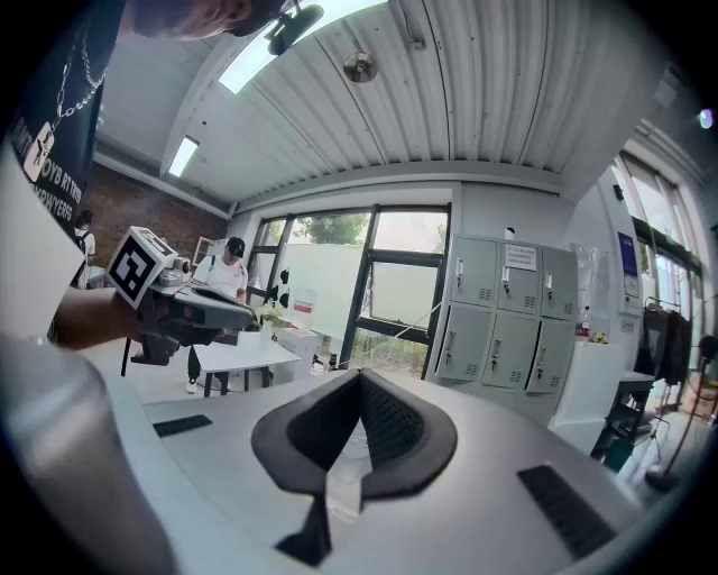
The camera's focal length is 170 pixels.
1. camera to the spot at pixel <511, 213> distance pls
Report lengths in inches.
49.1 inches
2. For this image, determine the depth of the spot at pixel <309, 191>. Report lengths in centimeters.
229.9 centimeters
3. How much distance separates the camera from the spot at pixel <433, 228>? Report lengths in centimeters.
189.1 centimeters
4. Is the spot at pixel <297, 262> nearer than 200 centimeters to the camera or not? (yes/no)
no
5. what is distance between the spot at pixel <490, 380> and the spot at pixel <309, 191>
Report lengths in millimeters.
2934 millimeters
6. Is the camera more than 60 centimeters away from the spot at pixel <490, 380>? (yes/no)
yes
